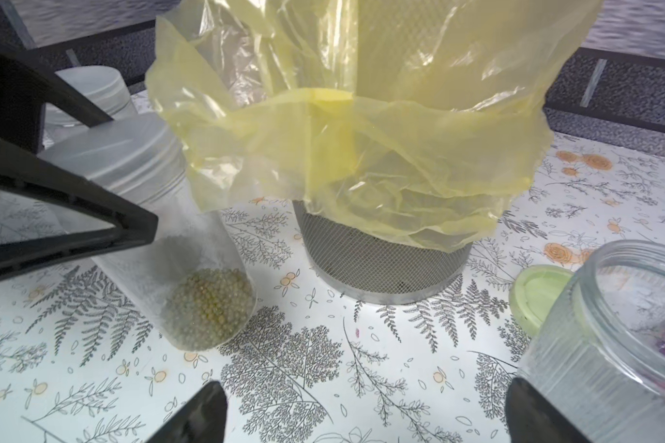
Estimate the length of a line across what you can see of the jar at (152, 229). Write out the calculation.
Physical size ≈ 14.4 cm
Edges: (99, 125), (212, 346)
Size in the image = √((212 - 99)² + (346 - 125)²) = 248 px
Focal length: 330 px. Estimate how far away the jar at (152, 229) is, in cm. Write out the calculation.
Distance from the camera = focal length · physical size / size in the image = 330 · 14.4 / 248 = 19.2 cm
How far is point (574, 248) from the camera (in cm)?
35.9
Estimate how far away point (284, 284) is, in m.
0.32
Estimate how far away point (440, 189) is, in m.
0.16
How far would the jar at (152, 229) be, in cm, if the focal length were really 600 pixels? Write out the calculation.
Distance from the camera = focal length · physical size / size in the image = 600 · 14.4 / 248 = 34.8 cm
